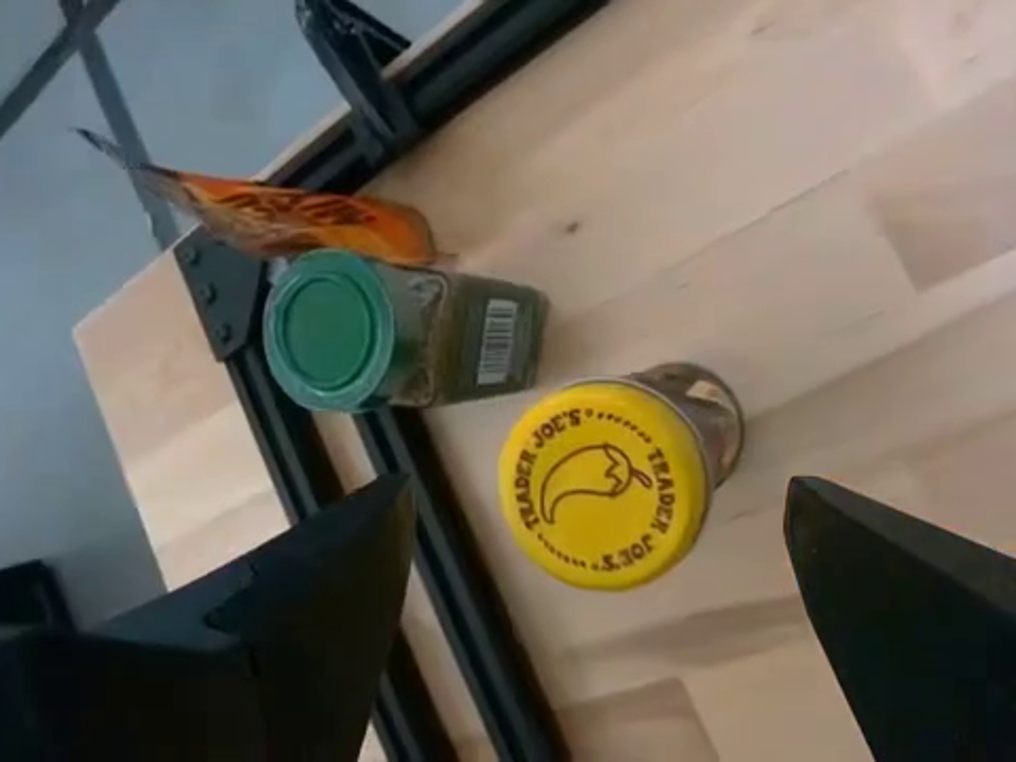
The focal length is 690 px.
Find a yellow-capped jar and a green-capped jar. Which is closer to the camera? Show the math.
Yellow-capped jar: pixel (608, 485), depth ~ 15.5 cm
Green-capped jar: pixel (337, 333), depth ~ 18.2 cm
Comparison: 15.5 < 18.2
Closer: yellow-capped jar
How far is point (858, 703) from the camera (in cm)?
8.6
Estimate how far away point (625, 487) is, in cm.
15.4
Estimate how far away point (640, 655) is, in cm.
26.8
